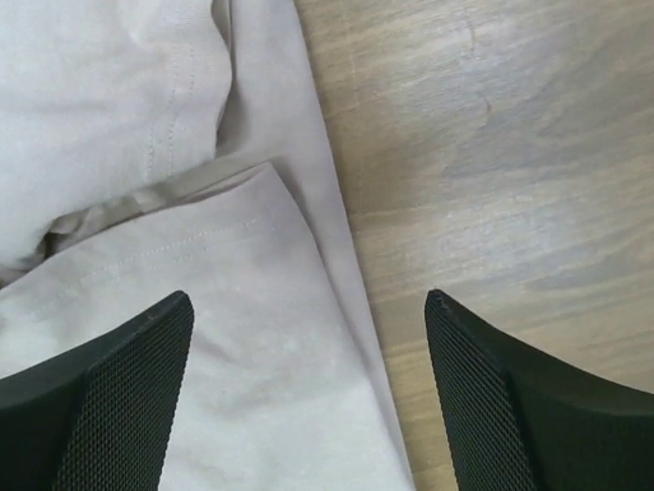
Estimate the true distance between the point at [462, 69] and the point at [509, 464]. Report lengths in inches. 5.8 in
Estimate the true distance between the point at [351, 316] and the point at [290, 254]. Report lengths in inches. 1.6 in
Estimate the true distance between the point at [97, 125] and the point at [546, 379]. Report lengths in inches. 7.4 in
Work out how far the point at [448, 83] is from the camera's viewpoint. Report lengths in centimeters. 18.9 cm
